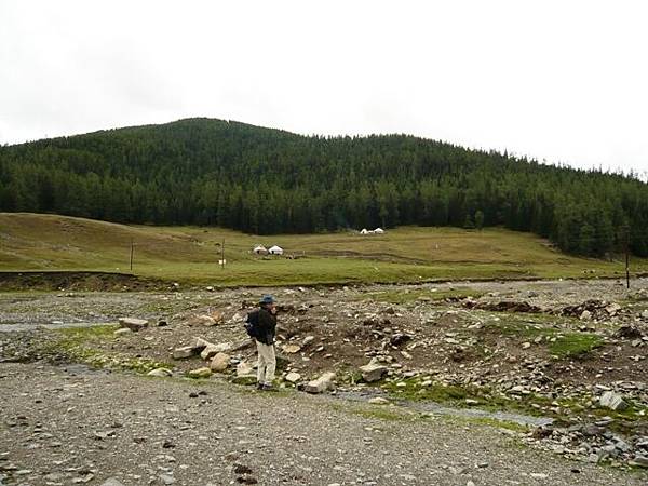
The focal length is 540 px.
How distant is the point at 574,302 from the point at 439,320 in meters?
19.4

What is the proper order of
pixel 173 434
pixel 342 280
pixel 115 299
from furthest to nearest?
pixel 342 280
pixel 115 299
pixel 173 434

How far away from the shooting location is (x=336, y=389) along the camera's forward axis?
822 inches

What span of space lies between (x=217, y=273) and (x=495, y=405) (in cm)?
6207

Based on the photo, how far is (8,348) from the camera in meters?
29.8

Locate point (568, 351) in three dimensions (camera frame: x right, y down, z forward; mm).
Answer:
(10203, 4527, 22516)

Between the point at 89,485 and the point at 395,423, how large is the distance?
869 centimetres

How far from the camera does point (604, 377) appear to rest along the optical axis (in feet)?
66.9

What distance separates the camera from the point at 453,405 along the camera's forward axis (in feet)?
62.1

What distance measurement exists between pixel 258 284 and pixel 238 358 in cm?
4469

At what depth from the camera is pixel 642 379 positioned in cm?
1988

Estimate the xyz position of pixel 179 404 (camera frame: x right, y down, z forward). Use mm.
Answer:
(-4586, 5136, 17172)

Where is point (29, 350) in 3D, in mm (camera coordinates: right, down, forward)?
(-15836, 5782, 29047)

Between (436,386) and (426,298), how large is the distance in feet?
101

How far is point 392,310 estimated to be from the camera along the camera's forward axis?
106 ft

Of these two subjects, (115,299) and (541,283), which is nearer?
(115,299)

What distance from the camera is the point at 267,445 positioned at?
1301 cm

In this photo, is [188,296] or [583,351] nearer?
[583,351]

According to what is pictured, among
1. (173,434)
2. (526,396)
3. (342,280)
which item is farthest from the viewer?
(342,280)

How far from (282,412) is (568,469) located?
8.09 metres

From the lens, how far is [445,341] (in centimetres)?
2555

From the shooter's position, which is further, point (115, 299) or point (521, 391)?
point (115, 299)

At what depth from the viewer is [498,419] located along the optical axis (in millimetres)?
17125
